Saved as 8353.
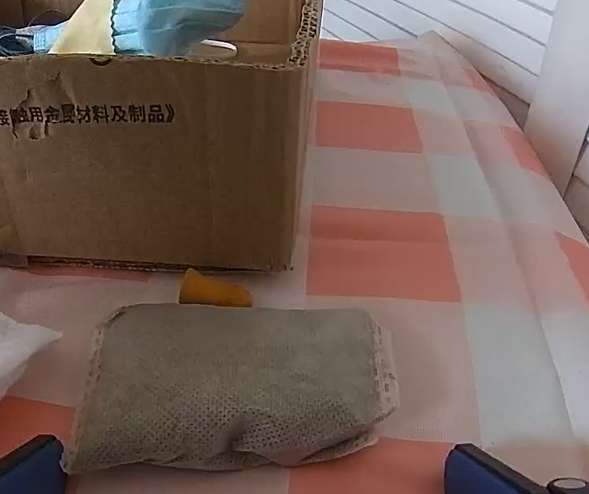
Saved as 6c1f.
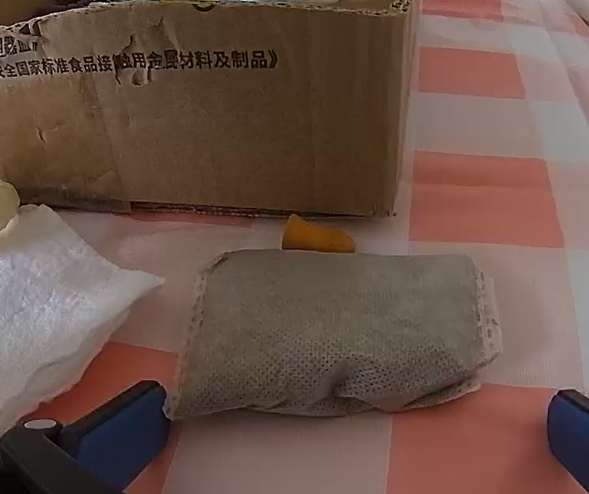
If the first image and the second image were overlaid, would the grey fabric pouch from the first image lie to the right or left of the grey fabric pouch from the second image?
left

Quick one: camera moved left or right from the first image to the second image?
left

